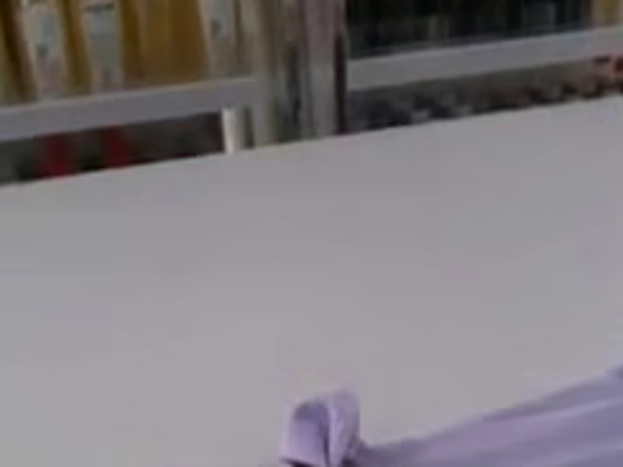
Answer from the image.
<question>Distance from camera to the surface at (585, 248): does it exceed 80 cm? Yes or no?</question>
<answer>No</answer>
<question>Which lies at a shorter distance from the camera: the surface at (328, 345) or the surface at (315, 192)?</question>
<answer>The surface at (328, 345)</answer>
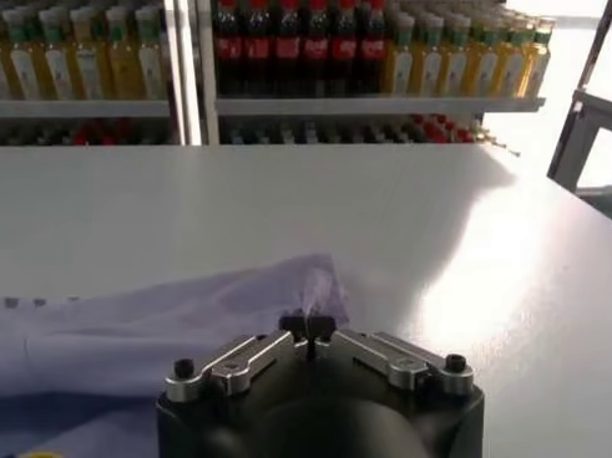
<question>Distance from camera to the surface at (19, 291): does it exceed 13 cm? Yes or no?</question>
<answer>Yes</answer>
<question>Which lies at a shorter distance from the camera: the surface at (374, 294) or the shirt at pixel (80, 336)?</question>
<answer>The shirt at pixel (80, 336)</answer>
